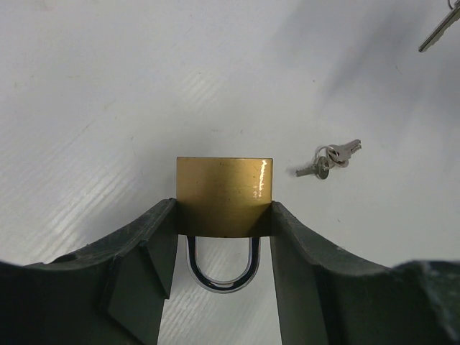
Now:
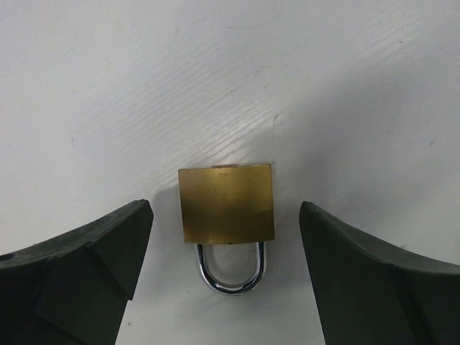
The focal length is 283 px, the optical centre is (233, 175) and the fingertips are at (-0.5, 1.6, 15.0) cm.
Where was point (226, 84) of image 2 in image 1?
[80, 122]
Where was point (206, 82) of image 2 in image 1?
[61, 123]
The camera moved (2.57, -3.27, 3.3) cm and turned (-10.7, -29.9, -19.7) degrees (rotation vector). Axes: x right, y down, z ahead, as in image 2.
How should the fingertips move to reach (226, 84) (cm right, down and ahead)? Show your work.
In image 1: (80, 122)
Lens distortion: small
Without the rotation = (80, 122) rotated by (10.7, 29.9, 19.7) degrees = (268, 51)
Parallax in x = 268 - 226 = 42 px
Pixels from centre = 268 - 233 = 35 px
Depth = (focal length * move right - pixels from centre * move ahead) / parallax = (283 * 2.57 - 35 * 3.3) / 42 = (727.31 - 115.5) / 42 = 611.81 / 42 = 14.6 cm
Right of the camera = (x - centre x) * depth / focal length = (226 - 233) * 14.6 / 283 = -0.4 cm
Down from the camera = (y - centre y) * depth / focal length = (84 - 175) * 14.6 / 283 = -4.7 cm
Offset = (right, down, depth) - fingertips = (-0.4, -4.7, 14.6) - (-0.5, 1.6, 15.0) = (0.1, -6.3, -0.4) cm
Would closing now pinch that exact spot? no
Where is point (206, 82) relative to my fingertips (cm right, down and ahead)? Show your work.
In image 1: (61, 123)
Lens distortion: small
Without the rotation = (61, 123) rotated by (10.7, 29.9, 19.7) degrees = (252, 49)
Parallax in x = 252 - 206 = 46 px
Pixels from centre = 252 - 233 = 19 px
Depth = (focal length * move right - pixels from centre * move ahead) / parallax = (283 * 2.57 - 19 * 3.3) / 46 = (727.31 - 62.7) / 46 = 664.61 / 46 = 14.4 cm
Right of the camera = (x - centre x) * depth / focal length = (206 - 233) * 14.4 / 283 = -1.4 cm
Down from the camera = (y - centre y) * depth / focal length = (82 - 175) * 14.4 / 283 = -4.7 cm
Offset = (right, down, depth) - fingertips = (-1.4, -4.7, 14.4) - (-0.5, 1.6, 15.0) = (-0.9, -6.3, -0.6) cm
Would closing now pinch that exact spot? no
